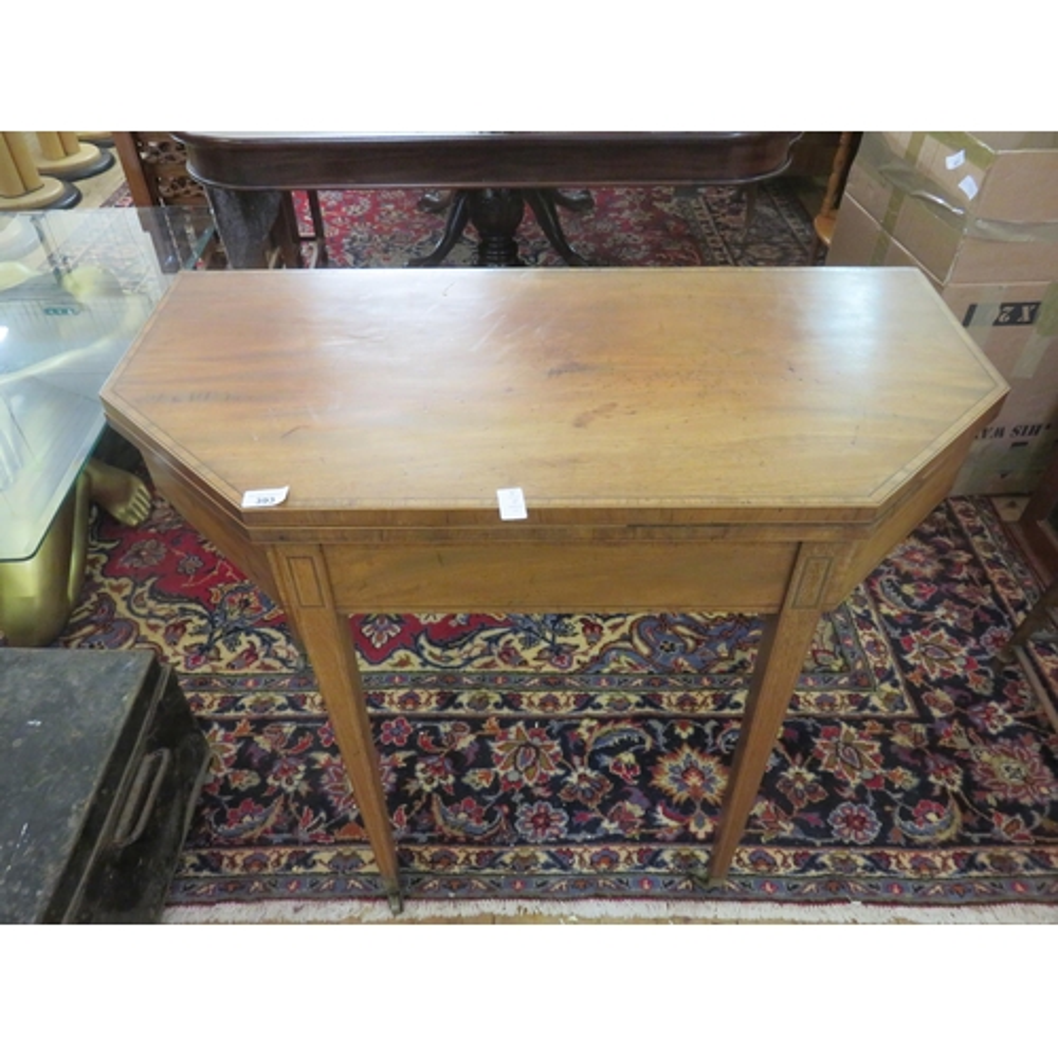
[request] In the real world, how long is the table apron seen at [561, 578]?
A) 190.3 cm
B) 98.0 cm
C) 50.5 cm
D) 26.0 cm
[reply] C)
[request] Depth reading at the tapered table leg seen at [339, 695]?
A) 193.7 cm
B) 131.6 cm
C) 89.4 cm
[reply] B)
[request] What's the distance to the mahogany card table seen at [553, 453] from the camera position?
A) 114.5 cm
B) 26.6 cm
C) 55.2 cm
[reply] A)
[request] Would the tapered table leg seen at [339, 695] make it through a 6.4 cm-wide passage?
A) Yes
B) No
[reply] A)
